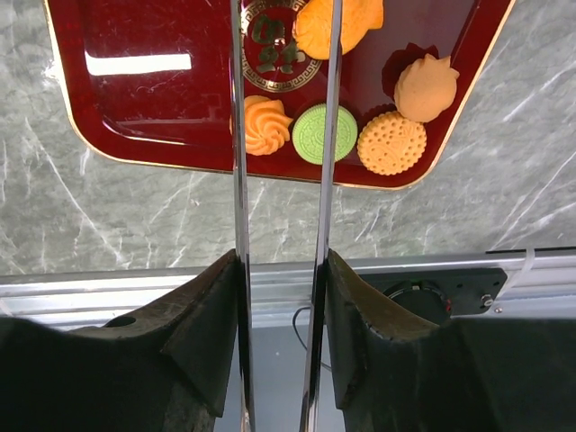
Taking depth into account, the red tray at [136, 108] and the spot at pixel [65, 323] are 264 millimetres apart.
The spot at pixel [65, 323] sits 362 millimetres from the camera.
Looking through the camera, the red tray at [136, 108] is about 227 millimetres away.
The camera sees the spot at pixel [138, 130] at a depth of 236 millimetres.
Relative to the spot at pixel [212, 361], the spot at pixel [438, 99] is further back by 127 millimetres.
